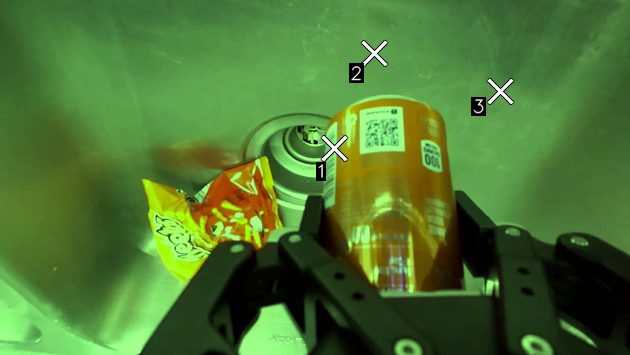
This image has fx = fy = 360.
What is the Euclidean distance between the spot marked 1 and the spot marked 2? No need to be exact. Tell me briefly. Best guess: 4 in.
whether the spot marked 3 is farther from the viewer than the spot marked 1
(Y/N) Y
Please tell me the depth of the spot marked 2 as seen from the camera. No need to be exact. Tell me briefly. Around 9 in.
